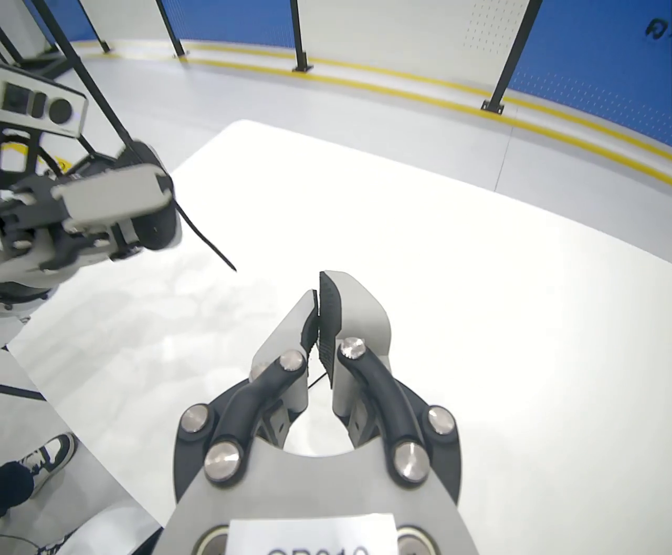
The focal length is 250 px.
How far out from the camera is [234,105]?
1.423 metres

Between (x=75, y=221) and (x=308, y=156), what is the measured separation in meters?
0.410

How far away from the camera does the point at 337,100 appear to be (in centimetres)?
142.8

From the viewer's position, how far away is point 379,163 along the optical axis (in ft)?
1.503

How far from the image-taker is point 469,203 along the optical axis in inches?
16.00

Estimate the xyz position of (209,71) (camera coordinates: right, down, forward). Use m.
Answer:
(-0.751, -1.246, 1.584)

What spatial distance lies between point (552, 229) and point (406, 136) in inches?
42.70

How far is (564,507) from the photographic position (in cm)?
21.4

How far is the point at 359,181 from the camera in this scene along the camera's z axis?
1.437 ft

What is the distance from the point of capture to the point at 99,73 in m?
1.658

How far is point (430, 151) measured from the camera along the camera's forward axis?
1224mm

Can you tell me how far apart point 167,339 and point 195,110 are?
61.80 inches

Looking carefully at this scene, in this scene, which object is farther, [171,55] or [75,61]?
[171,55]

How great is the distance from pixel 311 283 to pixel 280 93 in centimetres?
155.2

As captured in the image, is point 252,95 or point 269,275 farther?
point 252,95

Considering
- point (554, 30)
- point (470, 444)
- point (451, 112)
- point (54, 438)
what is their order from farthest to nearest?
point (451, 112) > point (554, 30) > point (54, 438) > point (470, 444)

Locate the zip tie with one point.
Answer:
(207, 242)

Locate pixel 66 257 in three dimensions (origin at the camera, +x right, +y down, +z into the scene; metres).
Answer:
(-0.136, -0.005, 0.128)
